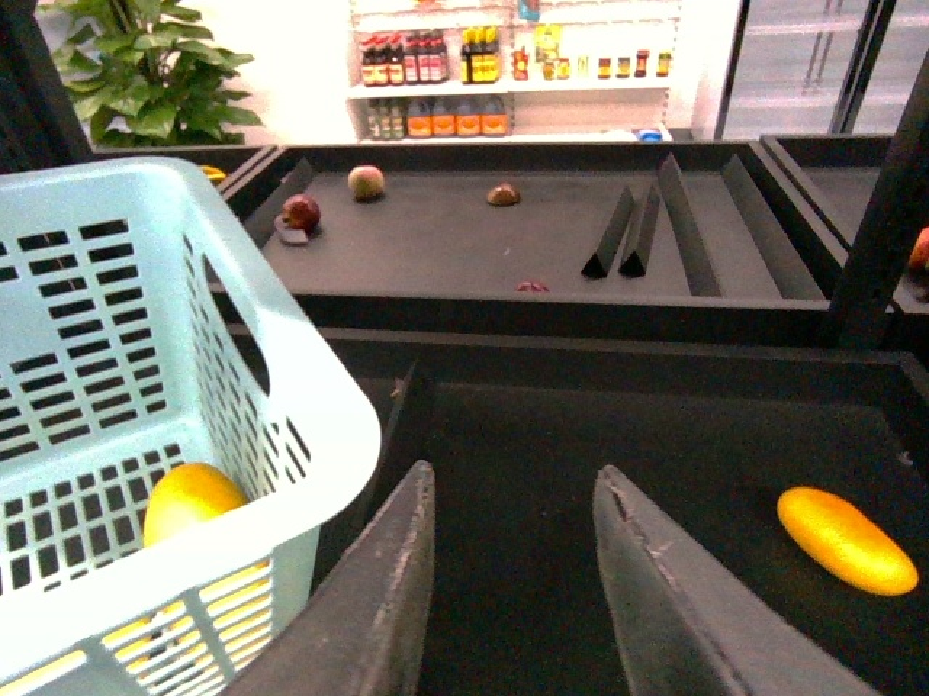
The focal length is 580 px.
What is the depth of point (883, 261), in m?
0.669
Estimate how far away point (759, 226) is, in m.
1.080
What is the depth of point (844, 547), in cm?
52.4
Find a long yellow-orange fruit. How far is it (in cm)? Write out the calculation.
Pixel: (846, 540)
Edges: (825, 568), (868, 517)
Size in the image = sqrt((868 - 825)^2 + (568 - 517)^2) = 67 px
Actual size: about 6.3 cm
Depth = focal length * actual size / size in the image = 580 * 6.3 / 67 = 54.5 cm
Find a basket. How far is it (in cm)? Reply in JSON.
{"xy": [312, 399], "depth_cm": 20.8}
